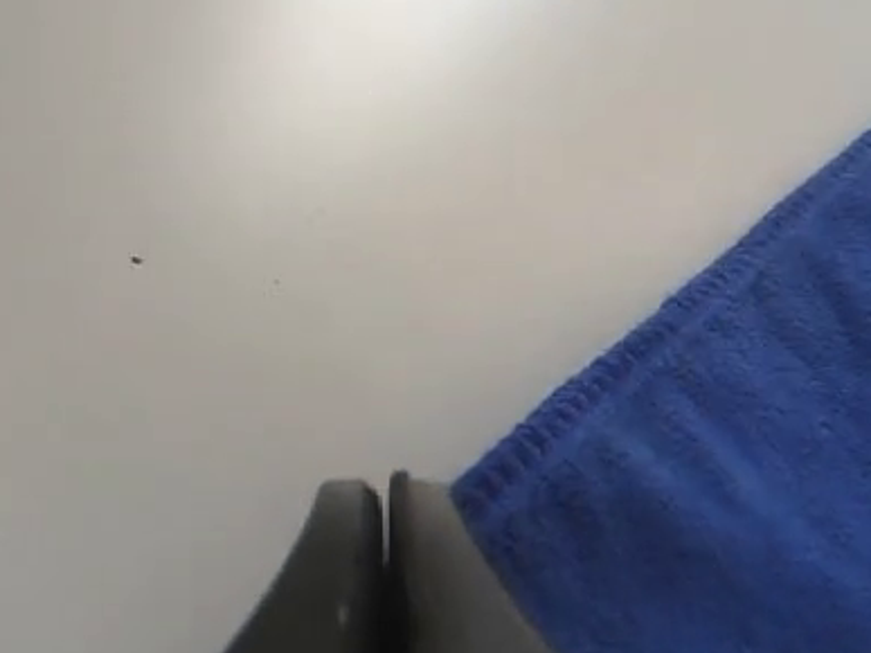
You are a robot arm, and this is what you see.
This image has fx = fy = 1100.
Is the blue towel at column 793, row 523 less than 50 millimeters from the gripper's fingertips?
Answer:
no
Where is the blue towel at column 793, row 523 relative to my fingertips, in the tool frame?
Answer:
75 millimeters right / 42 millimeters down / 70 millimeters forward
